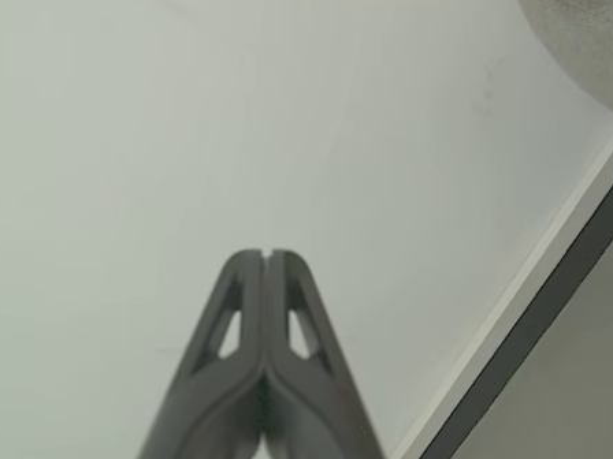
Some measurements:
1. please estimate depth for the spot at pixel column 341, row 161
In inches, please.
24.1
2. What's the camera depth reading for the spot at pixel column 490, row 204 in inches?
26.0
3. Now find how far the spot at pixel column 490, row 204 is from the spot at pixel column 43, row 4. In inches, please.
17.3
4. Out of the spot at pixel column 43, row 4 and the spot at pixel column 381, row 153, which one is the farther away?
spot at pixel column 381, row 153
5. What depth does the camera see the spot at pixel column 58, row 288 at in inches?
24.8
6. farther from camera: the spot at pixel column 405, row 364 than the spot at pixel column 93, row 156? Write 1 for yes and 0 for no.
1
